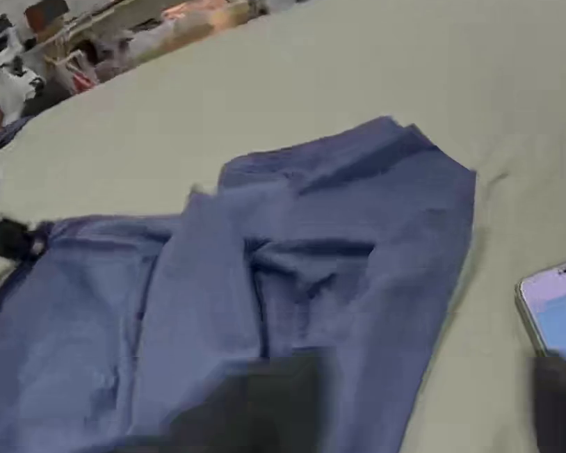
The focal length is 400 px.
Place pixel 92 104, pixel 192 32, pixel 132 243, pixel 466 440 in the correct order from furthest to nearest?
1. pixel 192 32
2. pixel 92 104
3. pixel 132 243
4. pixel 466 440

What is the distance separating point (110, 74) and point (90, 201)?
178.49 inches

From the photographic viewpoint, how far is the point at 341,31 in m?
0.62

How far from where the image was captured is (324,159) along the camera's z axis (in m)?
0.35

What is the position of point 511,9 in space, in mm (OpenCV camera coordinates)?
(328, -334, 465)

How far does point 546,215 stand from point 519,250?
0.116 ft

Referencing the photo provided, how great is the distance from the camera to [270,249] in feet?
0.92

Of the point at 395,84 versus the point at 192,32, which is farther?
the point at 192,32

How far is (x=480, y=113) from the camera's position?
1.051 ft

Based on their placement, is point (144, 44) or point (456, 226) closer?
point (456, 226)

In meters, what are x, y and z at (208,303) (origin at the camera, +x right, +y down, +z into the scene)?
(-0.052, 0.051, 0.270)

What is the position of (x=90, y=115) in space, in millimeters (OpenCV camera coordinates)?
(-470, -236, 868)

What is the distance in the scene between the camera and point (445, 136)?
0.32 meters

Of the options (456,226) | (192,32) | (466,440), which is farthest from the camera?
(192,32)

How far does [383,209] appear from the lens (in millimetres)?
274

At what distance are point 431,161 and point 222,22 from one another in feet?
5.84

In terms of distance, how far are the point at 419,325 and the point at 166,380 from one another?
0.17m

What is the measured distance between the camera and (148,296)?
0.33 meters

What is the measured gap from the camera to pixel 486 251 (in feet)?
0.75

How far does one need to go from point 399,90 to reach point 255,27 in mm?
591

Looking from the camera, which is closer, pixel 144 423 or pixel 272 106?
pixel 144 423

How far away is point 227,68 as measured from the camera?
27.30 inches
